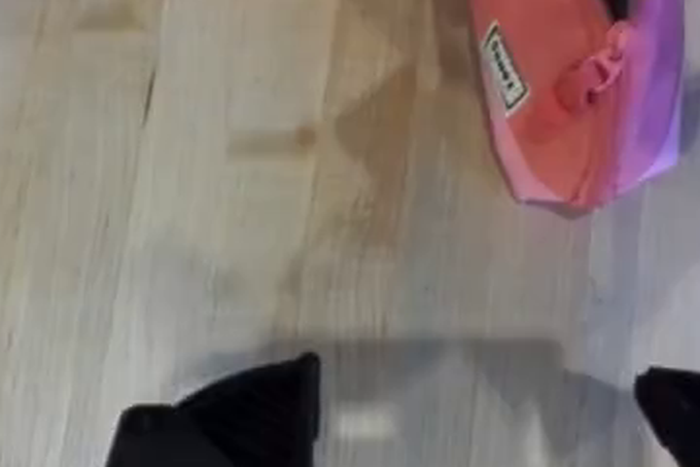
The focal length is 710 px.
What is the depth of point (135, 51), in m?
0.371
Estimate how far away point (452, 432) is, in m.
0.336
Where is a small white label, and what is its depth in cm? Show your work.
Pixel: (506, 78)
Opposite edges: (488, 32), (518, 106)
Size in the image = sqrt((518 - 488)^2 + (106 - 32)^2) = 80 px
Actual size: about 3.6 cm
Depth = focal length * actual size / size in the image = 710 * 3.6 / 80 = 31.9 cm
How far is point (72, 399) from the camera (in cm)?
35.3
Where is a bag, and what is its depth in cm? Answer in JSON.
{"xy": [580, 35], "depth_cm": 26.1}
